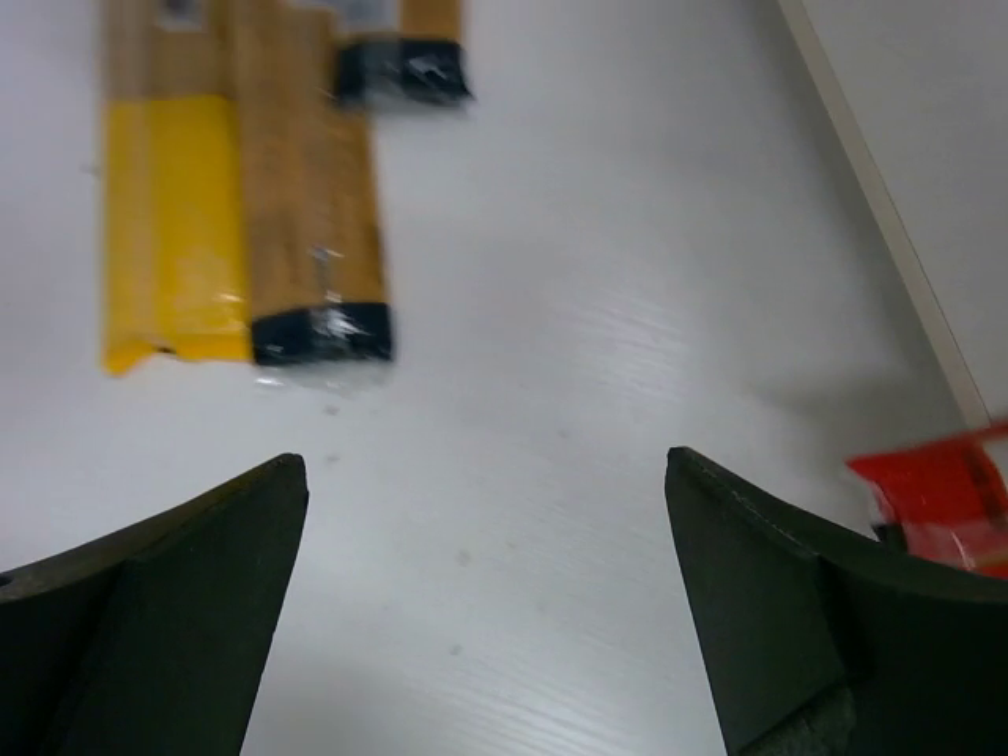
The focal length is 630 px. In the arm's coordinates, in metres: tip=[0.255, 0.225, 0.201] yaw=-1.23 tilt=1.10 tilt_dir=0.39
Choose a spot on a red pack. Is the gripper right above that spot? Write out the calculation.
Red pack: pixel (939, 492)
Spot straight below the gripper: (530, 495)
Gap right in the image ≈ 0.156 m
Gap up in the image ≈ -0.005 m
Image right, in the arm's axes = (cos(yaw), sin(yaw)) = (cos(-1.23), sin(-1.23)) = (0.334, -0.942)
Image up, in the arm's axes = (-sin(yaw), cos(yaw)) = (0.942, 0.334)
Move = gap right * image right + gap up * image up = 0.156 * (0.334, -0.942) + (-0.005) * (0.942, 0.334) = (0.047, -0.149) m
New position = tip + move = (0.255, 0.225) + (0.047, -0.149) = (0.302, 0.076) m
Length of the move = sqrt(0.047^2 + (-0.149)^2) = 0.156 m
Lined up (within 0.02 m)? 0.156 >= 0.02, so no
